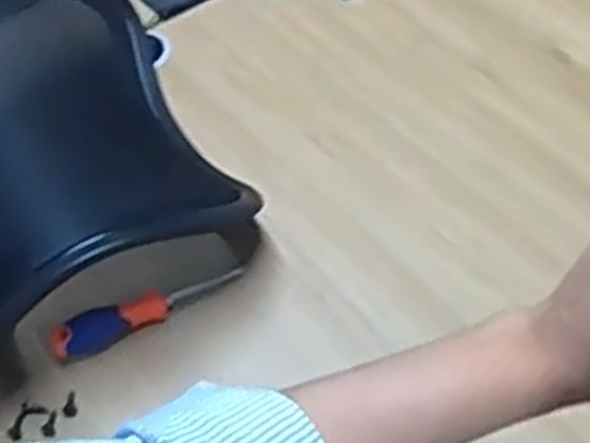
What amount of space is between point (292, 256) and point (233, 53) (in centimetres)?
30.6

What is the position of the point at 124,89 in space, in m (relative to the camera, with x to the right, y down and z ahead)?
(-0.174, -0.135, 1.004)

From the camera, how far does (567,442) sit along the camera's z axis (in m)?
0.76

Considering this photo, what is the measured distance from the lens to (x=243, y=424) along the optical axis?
442 millimetres

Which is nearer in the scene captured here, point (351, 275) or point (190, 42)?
point (351, 275)

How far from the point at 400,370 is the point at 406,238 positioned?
0.50 m

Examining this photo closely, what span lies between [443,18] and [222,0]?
25.8 cm

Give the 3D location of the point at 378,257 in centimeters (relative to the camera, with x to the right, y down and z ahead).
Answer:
(7.9, 3.4, 94.8)

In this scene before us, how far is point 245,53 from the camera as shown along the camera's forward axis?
44.56 inches

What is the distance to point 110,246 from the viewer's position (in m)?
0.80

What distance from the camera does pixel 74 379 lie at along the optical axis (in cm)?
87.6

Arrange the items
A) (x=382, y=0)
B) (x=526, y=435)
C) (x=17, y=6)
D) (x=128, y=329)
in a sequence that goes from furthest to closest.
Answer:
(x=382, y=0)
(x=17, y=6)
(x=128, y=329)
(x=526, y=435)

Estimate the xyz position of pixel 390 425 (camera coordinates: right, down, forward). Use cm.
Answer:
(4.4, 9.5, 46.4)

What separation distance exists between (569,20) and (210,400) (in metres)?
0.85

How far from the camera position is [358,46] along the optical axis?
3.735 feet

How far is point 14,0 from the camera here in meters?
1.06

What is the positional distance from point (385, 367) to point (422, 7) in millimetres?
773

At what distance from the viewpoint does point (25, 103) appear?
40.51 inches

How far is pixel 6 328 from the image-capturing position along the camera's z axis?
78.6cm

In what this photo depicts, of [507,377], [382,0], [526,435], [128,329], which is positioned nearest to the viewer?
[507,377]

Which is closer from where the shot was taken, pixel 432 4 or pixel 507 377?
pixel 507 377

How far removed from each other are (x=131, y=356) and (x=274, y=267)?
0.15 meters

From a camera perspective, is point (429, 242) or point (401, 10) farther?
point (401, 10)
